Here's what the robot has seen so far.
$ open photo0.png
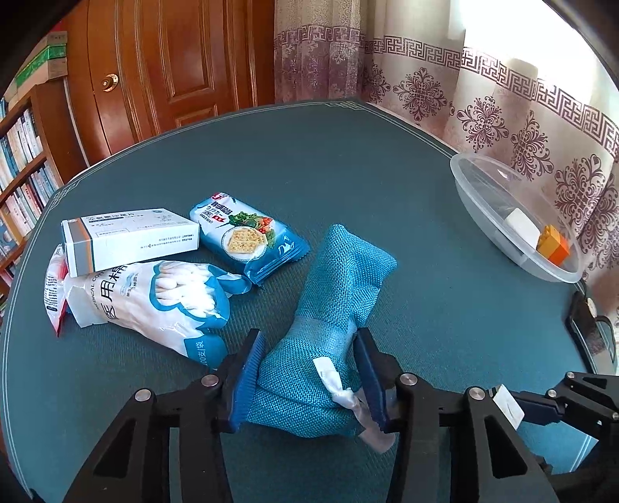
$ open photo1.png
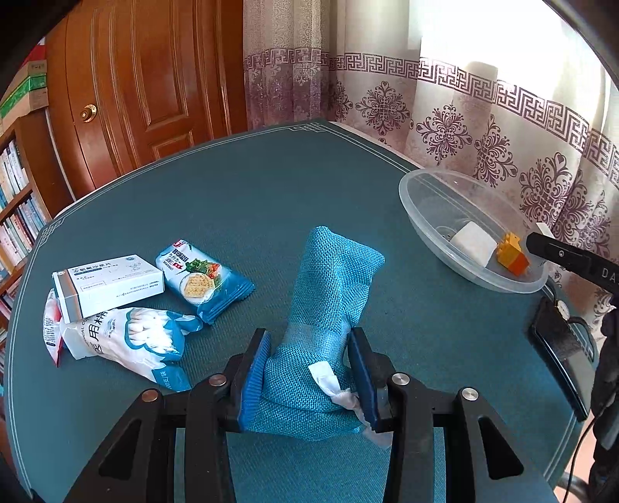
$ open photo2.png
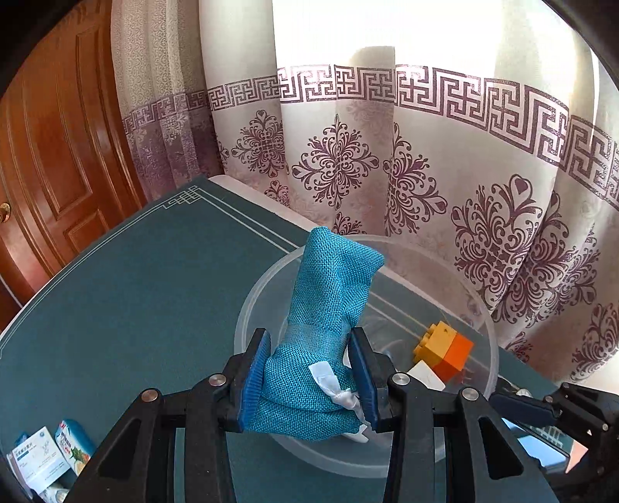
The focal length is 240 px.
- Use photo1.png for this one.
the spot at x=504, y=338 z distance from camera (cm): 16.5
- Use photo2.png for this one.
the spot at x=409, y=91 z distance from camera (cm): 16.5
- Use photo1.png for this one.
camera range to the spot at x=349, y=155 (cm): 38.1
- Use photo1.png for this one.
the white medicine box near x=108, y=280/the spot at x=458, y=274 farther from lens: spot at x=458, y=274
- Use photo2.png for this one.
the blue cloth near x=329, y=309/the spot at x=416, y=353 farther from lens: spot at x=416, y=353
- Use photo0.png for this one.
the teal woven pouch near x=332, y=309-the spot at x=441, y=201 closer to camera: teal woven pouch near x=332, y=309
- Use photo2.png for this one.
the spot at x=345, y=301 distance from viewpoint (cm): 10.8
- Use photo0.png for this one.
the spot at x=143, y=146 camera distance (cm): 32.0
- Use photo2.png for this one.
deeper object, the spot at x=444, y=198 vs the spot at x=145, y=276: spot at x=145, y=276
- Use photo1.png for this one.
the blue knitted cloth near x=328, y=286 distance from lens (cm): 10.8
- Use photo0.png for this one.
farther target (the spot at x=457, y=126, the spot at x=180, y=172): spot at x=457, y=126
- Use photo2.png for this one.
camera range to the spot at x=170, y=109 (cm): 34.0
